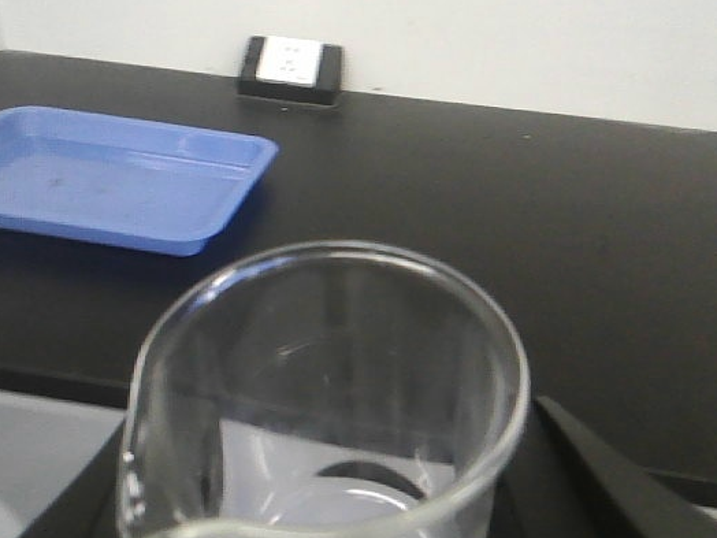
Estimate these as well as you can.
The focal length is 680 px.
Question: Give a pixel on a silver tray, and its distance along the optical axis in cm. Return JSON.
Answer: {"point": null, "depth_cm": null}

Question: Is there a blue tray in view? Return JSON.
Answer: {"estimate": true}

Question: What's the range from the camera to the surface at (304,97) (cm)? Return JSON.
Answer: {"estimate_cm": 100.9}

